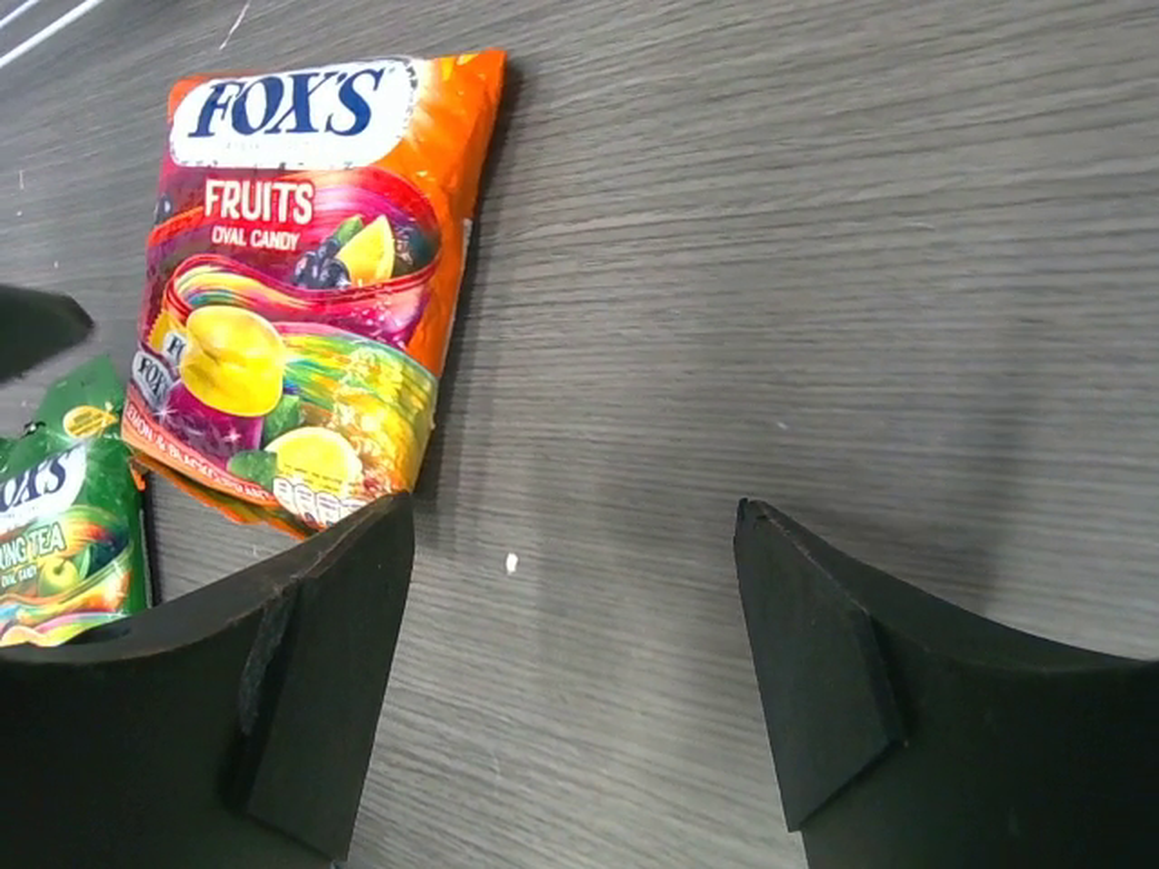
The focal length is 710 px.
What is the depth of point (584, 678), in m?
0.179
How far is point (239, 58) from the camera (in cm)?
26.9
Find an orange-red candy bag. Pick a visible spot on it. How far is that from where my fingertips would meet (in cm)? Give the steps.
Where the fingertips would meet: at (568, 519), depth ≈ 14.9 cm
Orange-red candy bag: at (319, 189), depth ≈ 18.6 cm
Forward = object depth − fingertip depth = 18.6 − 14.9 = 3.7 cm
Right of the fingertips ≈ -6.6 cm
Down from the fingertips ≈ -8.2 cm
Distance = √(forward² + right² + down²) = √(3.7² + (-6.6)² + (-8.2)²) = 11.2 cm
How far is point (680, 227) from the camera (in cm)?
17.0
